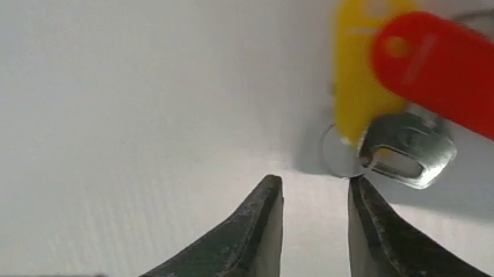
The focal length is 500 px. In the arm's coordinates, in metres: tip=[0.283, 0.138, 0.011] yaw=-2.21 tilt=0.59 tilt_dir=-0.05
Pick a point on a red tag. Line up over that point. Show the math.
Red tag: at (440, 65)
Spot straight below the gripper: (320, 174)
Offset right in the picture ≈ 0.033 m
Offset up in the picture ≈ 0.041 m
Picture right, in the arm's axes = (cos(yaw), sin(yaw)) = (cos(-2.21), sin(-2.21)) = (-0.597, -0.803)
Picture up, in the arm's axes = (-sin(yaw), cos(yaw)) = (0.803, -0.597)
Move = offset right × picture right + offset up × picture up = 0.033 × (-0.597, -0.803) + 0.041 × (0.803, -0.597) = (0.013, -0.051) m
Goal = tip + move = (0.283, 0.138) + (0.013, -0.051) = (0.296, 0.087) m
Distance to move = √(0.013² + (-0.051)²) = 0.053 m
Already lined up (within 0.02 m)? 0.053 ≥ 0.02, so no
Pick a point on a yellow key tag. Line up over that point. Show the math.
Yellow key tag: at (378, 1)
Spot straight below the gripper: (320, 174)
Offset right in the picture ≈ 0.015 m
Offset up in the picture ≈ 0.054 m
Picture right, in the arm's axes = (cos(yaw), sin(yaw)) = (cos(-2.21), sin(-2.21)) = (-0.597, -0.803)
Picture up, in the arm's axes = (-sin(yaw), cos(yaw)) = (0.803, -0.597)
Move = offset right × picture right + offset up × picture up = 0.015 × (-0.597, -0.803) + 0.054 × (0.803, -0.597) = (0.034, -0.044) m
Goal = tip + move = (0.283, 0.138) + (0.034, -0.044) = (0.317, 0.094) m
Distance to move = √(0.034² + (-0.044)²) = 0.056 m
Already lined up (within 0.02 m)? 0.056 ≥ 0.02, so no
